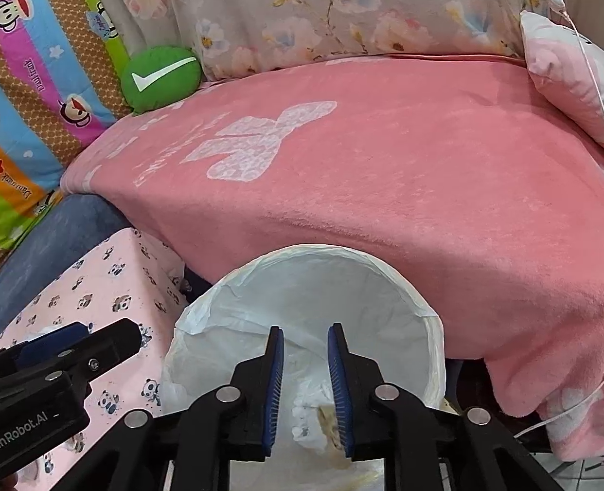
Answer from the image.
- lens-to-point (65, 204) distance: 31 inches
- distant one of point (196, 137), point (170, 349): point (196, 137)
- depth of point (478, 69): 20 inches
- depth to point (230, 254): 17 inches
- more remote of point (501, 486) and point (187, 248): point (187, 248)
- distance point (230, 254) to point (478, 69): 26 inches
